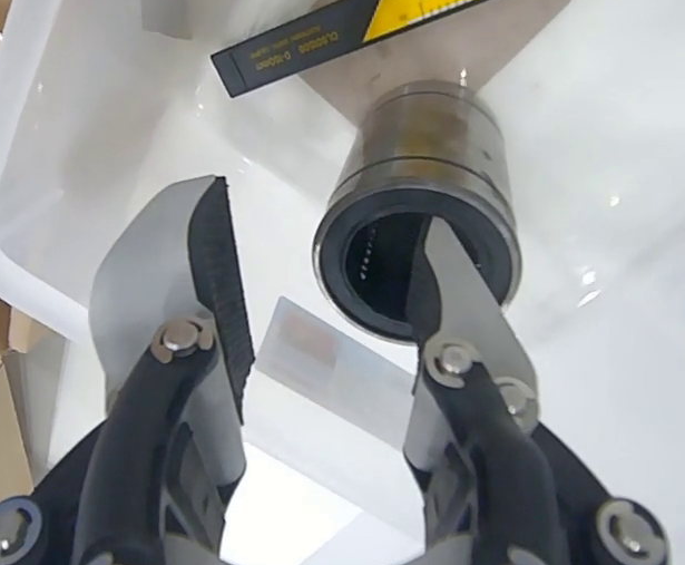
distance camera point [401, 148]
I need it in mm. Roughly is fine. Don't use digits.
one hundred thirty-two millimetres
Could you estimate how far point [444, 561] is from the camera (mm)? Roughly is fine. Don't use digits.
sixty-eight millimetres
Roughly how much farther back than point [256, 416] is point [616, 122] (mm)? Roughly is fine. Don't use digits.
twenty-seven millimetres
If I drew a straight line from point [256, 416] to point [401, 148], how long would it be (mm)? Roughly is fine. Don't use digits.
seventy-eight millimetres
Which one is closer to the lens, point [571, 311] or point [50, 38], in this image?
point [50, 38]
